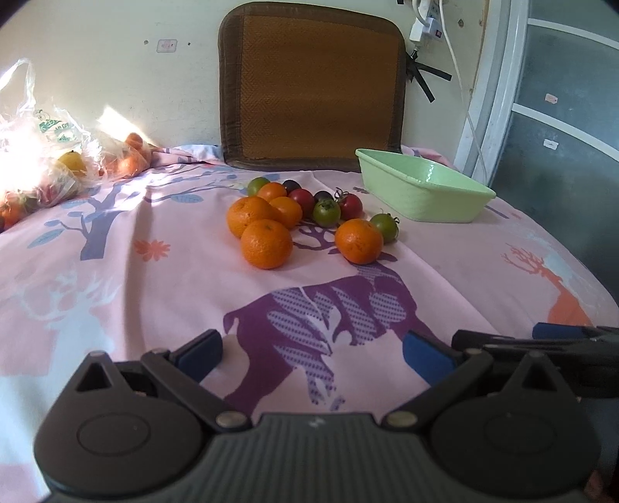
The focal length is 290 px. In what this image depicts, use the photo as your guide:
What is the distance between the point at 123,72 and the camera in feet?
1.04

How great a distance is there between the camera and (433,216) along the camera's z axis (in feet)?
1.10

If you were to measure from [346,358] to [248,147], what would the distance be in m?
0.45

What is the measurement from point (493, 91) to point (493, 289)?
684mm

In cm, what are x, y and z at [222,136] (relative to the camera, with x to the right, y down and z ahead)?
(-17.0, -23.3, 46.2)

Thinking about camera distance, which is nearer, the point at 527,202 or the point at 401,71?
the point at 401,71

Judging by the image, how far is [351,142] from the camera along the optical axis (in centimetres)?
55.9

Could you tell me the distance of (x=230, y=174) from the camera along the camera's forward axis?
0.40 metres

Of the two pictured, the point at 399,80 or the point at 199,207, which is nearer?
the point at 199,207

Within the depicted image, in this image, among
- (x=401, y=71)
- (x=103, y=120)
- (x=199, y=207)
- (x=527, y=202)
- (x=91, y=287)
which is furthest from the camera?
(x=527, y=202)

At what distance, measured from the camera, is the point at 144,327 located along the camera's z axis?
0.15m

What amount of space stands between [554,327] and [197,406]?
26.0 centimetres

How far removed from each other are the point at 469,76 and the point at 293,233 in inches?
28.93

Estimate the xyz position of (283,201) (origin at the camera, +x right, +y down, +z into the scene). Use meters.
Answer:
(-0.031, -0.060, 0.261)

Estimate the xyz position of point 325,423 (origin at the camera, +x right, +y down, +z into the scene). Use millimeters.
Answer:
(2, 35, 58)

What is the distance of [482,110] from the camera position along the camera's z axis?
612 mm

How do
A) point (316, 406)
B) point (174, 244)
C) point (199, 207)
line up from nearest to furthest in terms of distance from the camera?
point (316, 406) < point (174, 244) < point (199, 207)

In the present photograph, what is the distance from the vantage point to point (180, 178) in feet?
1.18

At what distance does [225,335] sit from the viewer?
156mm

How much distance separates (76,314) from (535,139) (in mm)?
857

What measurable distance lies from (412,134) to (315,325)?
2.067ft

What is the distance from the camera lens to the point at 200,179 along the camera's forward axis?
362 millimetres

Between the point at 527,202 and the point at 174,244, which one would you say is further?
the point at 527,202
